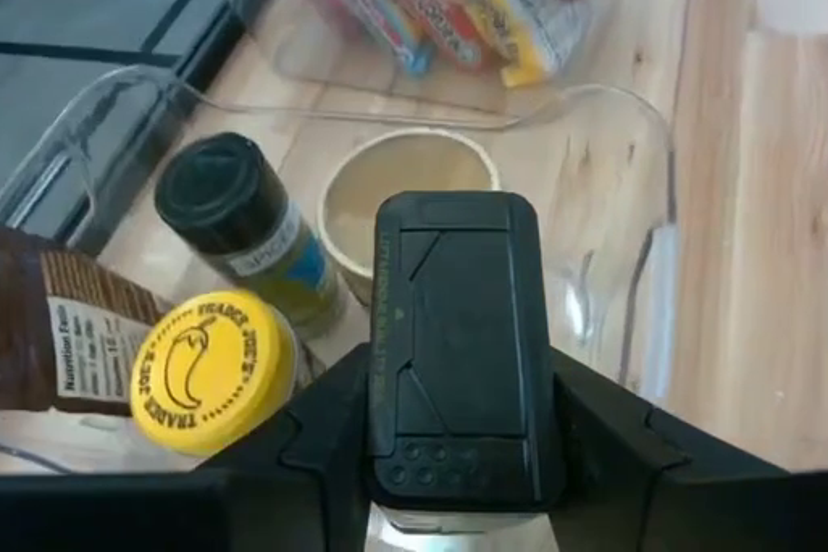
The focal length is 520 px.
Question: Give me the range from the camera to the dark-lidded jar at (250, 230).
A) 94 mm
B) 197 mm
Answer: B) 197 mm

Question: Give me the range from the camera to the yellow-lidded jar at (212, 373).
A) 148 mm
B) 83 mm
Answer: A) 148 mm

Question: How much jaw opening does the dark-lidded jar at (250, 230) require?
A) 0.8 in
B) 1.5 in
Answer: B) 1.5 in

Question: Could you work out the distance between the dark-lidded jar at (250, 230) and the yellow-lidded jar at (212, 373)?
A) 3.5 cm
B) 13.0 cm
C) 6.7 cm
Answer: C) 6.7 cm

